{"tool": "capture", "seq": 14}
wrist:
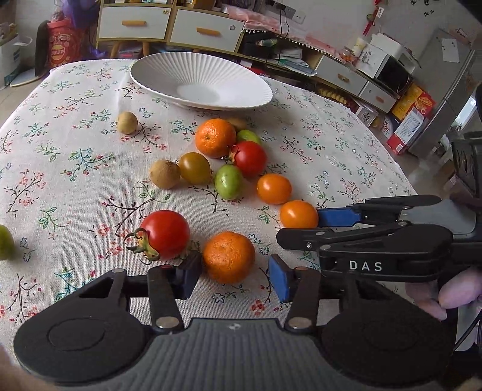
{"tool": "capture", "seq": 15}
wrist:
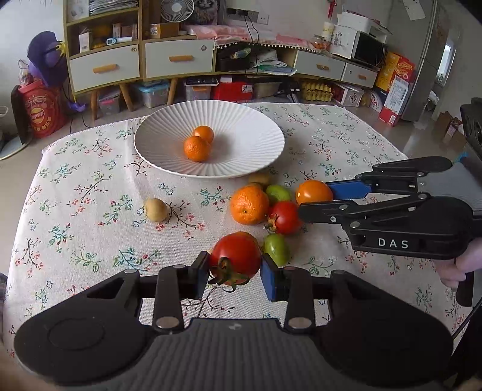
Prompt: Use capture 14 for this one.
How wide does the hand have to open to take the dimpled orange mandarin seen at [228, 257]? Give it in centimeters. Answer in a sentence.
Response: The real-world width of the dimpled orange mandarin seen at [228, 257] is close to 3.6 centimeters.

